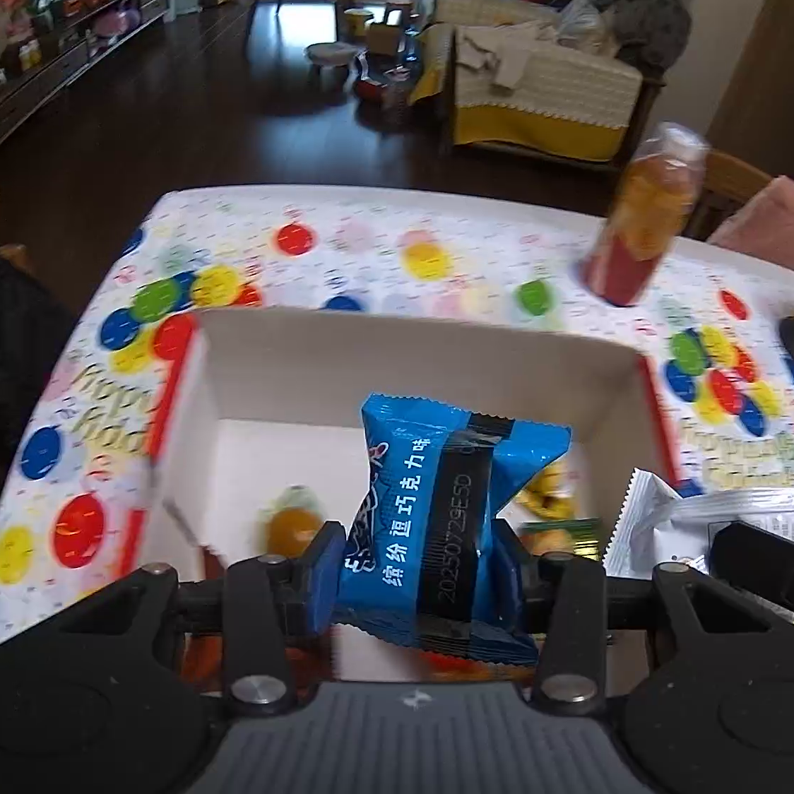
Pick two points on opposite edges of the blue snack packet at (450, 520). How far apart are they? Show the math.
Physical size ~ 6.7 cm
Endpoints: (431, 649), (468, 411)
Apparent size = sqrt((468 - 431)**2 + (649 - 411)**2) = 241 px
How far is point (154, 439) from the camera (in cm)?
23.5
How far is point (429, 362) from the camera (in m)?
0.321
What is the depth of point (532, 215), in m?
0.561
